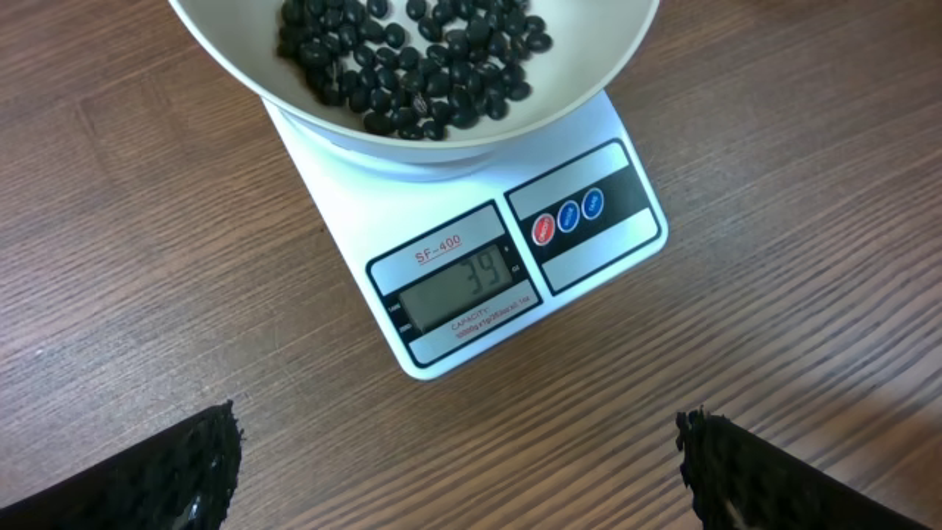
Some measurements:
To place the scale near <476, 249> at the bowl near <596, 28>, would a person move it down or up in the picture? up
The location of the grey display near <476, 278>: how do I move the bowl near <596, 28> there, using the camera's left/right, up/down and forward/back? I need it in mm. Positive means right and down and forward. [-47, 99, 41]
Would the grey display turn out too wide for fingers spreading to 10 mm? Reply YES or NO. YES
